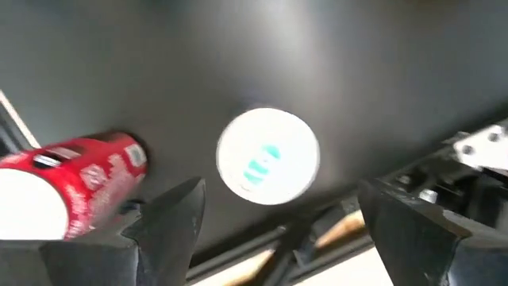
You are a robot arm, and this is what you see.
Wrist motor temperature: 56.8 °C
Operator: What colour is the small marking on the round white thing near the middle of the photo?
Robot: The marking is teal.
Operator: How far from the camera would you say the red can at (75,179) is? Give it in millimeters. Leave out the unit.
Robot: 164
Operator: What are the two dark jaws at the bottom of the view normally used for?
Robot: They are normally used for gripping and picking things up.
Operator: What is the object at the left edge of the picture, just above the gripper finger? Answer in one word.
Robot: Can
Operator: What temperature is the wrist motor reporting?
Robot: The wrist motor is reporting 56.8 °C.
